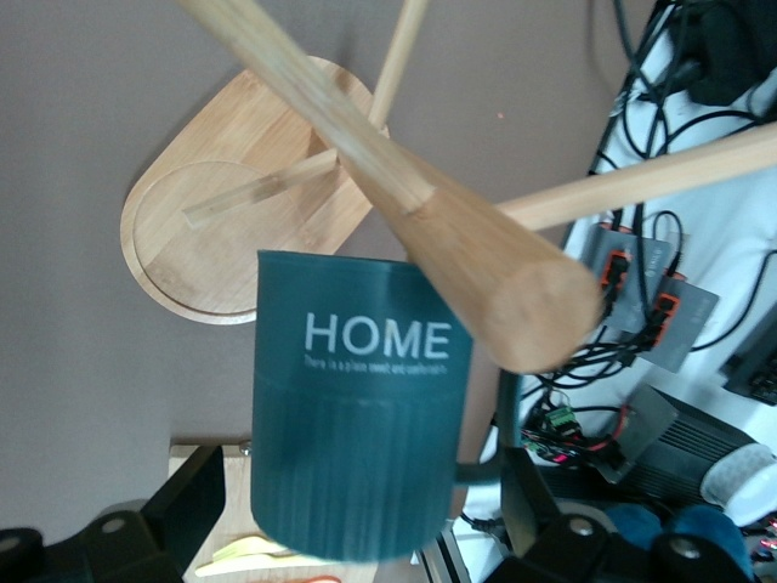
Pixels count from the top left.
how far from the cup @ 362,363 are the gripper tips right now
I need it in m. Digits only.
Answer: 0.050
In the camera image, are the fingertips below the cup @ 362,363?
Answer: yes
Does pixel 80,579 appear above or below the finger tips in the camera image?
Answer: below
